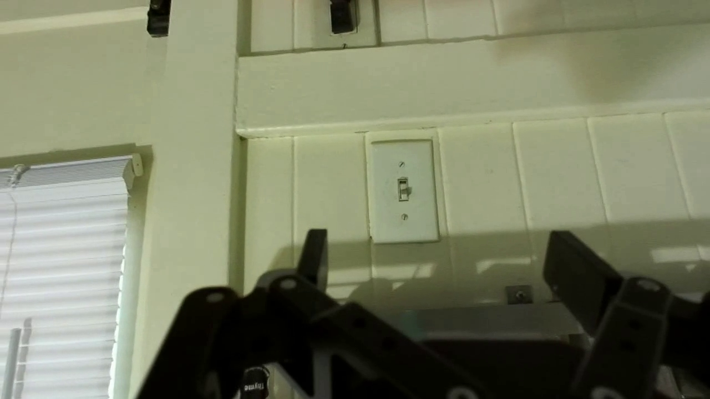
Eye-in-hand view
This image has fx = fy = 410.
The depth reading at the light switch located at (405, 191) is 0.446 meters.
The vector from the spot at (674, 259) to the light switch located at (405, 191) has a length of 0.277 meters.
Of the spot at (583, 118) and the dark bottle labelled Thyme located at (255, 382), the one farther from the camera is the spot at (583, 118).
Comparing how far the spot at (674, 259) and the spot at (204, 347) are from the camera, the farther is the spot at (674, 259).
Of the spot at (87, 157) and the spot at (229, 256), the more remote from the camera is the spot at (87, 157).
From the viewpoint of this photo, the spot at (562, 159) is 0.444 meters away.
